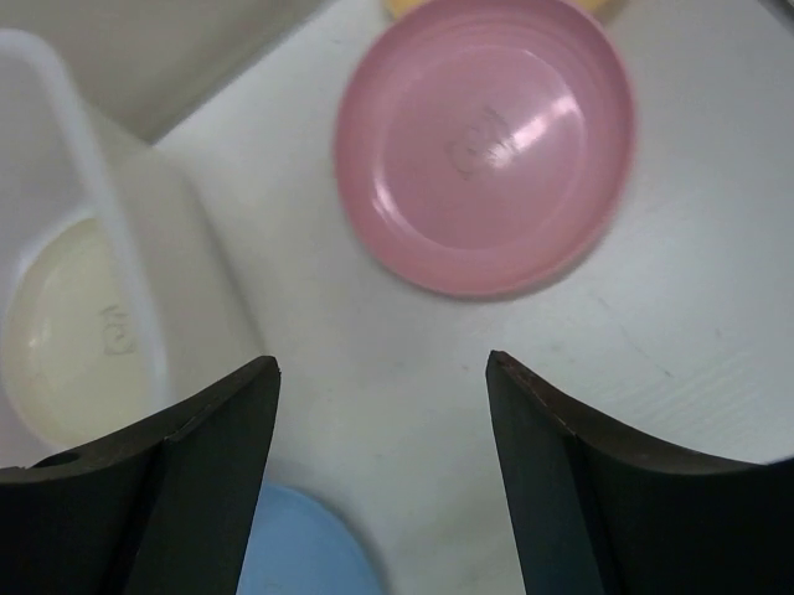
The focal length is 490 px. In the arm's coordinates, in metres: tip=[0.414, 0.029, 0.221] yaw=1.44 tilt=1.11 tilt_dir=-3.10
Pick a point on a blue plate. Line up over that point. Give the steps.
Blue plate: pixel (302, 552)
Spot straight below the gripper: (491, 385)
Error right in the picture ≈ -0.140 m
Error up in the picture ≈ -0.114 m
Picture right, in the arm's axes = (cos(yaw), sin(yaw)) = (cos(1.44), sin(1.44)) = (0.130, 0.991)
Picture up, in the arm's axes = (-sin(yaw), cos(yaw)) = (-0.991, 0.130)
Move = error right × picture right + error up × picture up = -0.140 × (0.130, 0.991) + (-0.114) × (-0.991, 0.130) = (0.095, -0.154) m
New position = tip + move = (0.414, 0.029) + (0.095, -0.154) = (0.509, -0.125) m
Distance to move = √(0.095² + (-0.154)²) = 0.181 m
Lined up before moving (within 0.02 m)? 0.181 ≥ 0.02, so no
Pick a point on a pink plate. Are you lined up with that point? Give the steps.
Pink plate: pixel (484, 148)
Spot straight below the gripper: (491, 385)
Error right in the picture ≈ 0.006 m
Error up in the picture ≈ 0.169 m
Picture right, in the arm's axes = (cos(yaw), sin(yaw)) = (cos(1.44), sin(1.44)) = (0.130, 0.991)
Picture up, in the arm's axes = (-sin(yaw), cos(yaw)) = (-0.991, 0.130)
Move = error right × picture right + error up × picture up = 0.006 × (0.130, 0.991) + 0.169 × (-0.991, 0.130) = (-0.167, 0.028) m
New position = tip + move = (0.414, 0.029) + (-0.167, 0.028) = (0.247, 0.057) m
Distance to move = √((-0.167)² + 0.028²) = 0.169 m
Lined up (within 0.02 m)? 0.169 ≥ 0.02, so no
